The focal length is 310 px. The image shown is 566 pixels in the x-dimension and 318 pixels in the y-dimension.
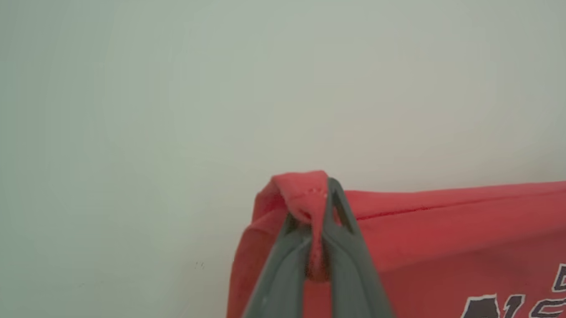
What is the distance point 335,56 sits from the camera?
10.12 inches

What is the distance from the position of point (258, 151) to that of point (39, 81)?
146mm

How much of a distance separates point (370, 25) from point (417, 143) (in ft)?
0.410

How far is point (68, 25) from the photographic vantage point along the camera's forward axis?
0.200m

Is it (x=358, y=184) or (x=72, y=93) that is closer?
(x=72, y=93)

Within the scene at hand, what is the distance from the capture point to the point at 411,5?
263mm

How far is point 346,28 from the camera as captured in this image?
9.98 inches

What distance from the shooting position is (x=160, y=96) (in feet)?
0.736

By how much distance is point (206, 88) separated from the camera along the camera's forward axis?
0.764ft

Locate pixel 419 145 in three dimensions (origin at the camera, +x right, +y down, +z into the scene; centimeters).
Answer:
(14.2, -1.4, 30.3)

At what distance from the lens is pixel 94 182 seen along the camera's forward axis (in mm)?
220

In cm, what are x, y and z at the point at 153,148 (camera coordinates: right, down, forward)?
(-9.2, -0.7, 22.9)

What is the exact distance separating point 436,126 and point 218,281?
262mm

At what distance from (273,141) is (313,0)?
0.374 ft

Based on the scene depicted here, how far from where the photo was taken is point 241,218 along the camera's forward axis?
0.262m

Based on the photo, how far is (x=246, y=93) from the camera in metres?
0.243

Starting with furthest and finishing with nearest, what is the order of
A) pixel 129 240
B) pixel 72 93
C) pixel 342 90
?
pixel 342 90
pixel 129 240
pixel 72 93

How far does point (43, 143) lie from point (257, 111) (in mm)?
142

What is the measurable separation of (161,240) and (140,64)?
13.0 centimetres

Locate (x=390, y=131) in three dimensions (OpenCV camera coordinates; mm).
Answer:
(106, -27, 290)

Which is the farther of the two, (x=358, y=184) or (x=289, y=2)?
(x=358, y=184)

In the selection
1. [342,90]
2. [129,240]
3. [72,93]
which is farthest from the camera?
[342,90]
